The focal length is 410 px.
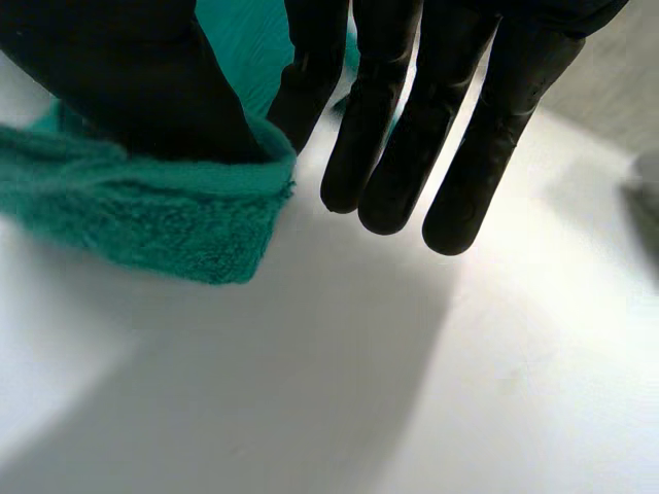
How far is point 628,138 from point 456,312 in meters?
0.602

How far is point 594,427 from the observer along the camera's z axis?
14.5 cm

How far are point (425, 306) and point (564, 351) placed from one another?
0.067m

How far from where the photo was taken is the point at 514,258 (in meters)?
0.218

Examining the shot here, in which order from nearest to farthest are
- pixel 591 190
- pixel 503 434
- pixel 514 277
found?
pixel 503 434 → pixel 514 277 → pixel 591 190

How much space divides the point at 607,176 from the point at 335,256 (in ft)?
1.311

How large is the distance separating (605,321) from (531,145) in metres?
0.262

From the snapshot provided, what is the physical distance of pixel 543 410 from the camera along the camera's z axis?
143mm

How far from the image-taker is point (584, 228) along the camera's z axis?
0.288 metres

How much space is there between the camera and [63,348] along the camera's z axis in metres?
0.115

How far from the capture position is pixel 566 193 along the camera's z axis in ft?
1.087

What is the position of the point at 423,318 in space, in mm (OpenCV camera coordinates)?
(38, 29, 158)

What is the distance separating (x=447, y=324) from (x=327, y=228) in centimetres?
6.3

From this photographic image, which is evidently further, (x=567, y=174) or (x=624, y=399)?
(x=567, y=174)

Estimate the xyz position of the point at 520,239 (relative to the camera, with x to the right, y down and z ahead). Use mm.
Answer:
(115, -3, 238)

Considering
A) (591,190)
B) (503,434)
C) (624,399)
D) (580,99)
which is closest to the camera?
(503,434)

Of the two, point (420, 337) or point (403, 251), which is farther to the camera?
point (403, 251)

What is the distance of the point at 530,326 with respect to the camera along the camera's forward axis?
17.8cm

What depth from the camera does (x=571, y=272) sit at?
0.231 metres

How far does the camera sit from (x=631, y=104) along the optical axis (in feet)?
1.865

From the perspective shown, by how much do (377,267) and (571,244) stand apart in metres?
0.164

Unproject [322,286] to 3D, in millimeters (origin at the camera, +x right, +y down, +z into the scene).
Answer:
(-1, 16, 152)

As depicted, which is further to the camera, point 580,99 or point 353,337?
point 580,99
